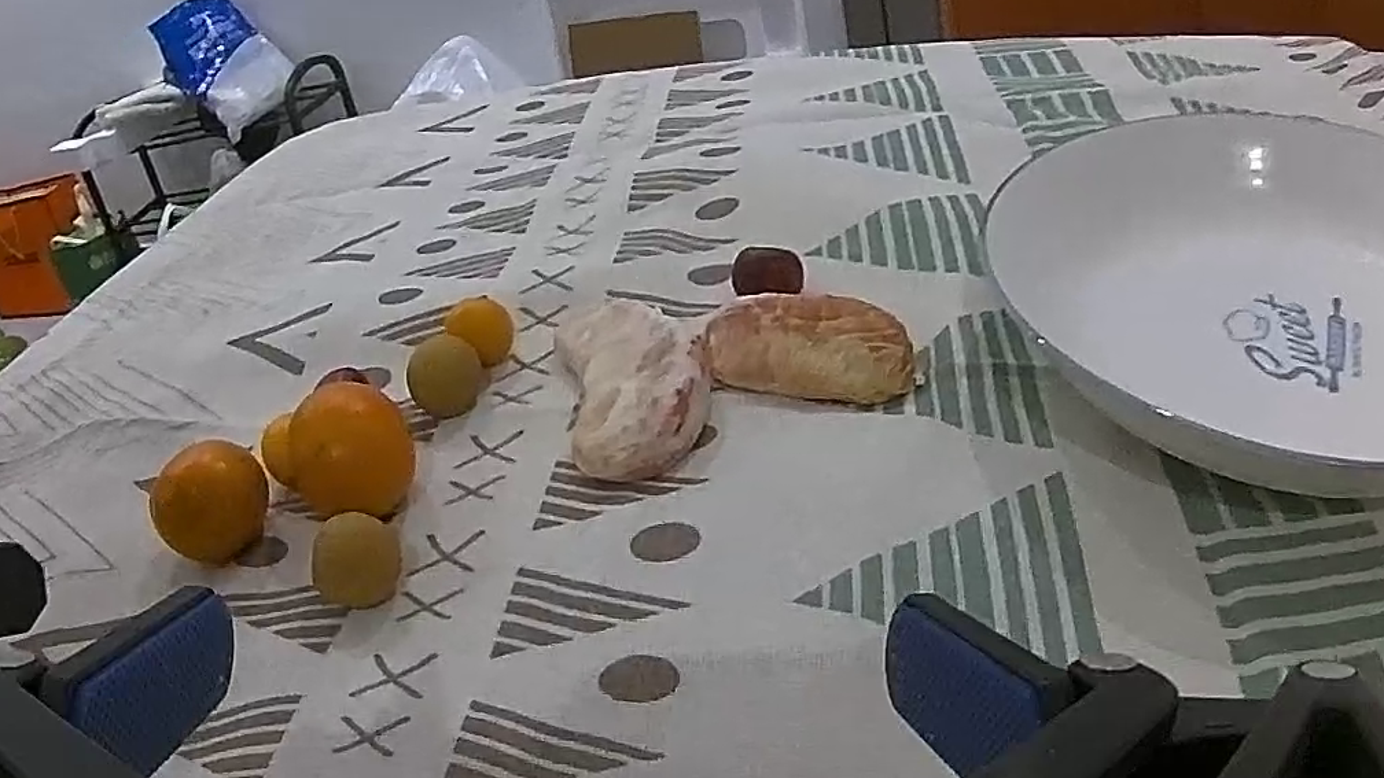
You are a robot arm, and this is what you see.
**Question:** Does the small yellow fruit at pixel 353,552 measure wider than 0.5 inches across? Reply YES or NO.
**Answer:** YES.

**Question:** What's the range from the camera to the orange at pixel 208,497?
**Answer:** Approx. 11.7 inches.

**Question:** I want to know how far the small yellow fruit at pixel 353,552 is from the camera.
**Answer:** Approx. 10.7 inches.

